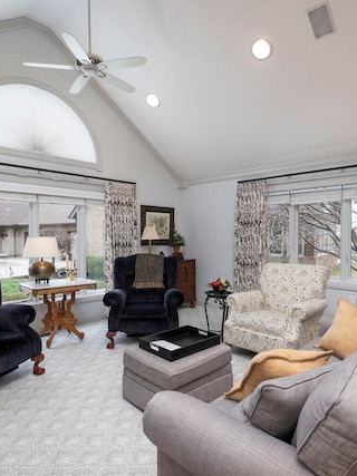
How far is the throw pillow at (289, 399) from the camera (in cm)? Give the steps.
Endpoints: (334, 359), (283, 440)
Real span ~ 33.8 cm
Apparent span = sqrt((334 - 283)**2 + (440 - 359)**2) = 96 px
Focal length ~ 320 px
Distance from the camera = focal length * real span / apparent span = 320 * 33.8 / 96 = 112.7 cm
